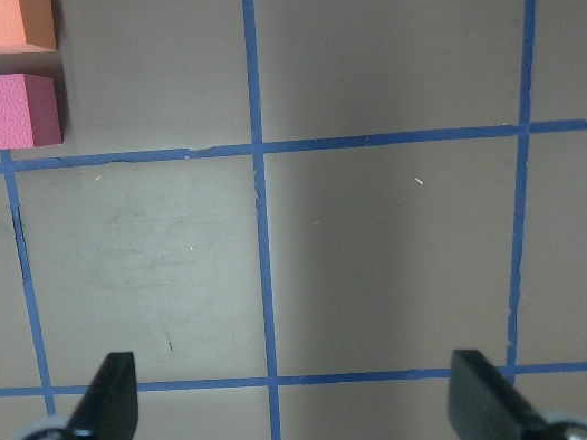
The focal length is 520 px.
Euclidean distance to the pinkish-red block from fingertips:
14.6 in.
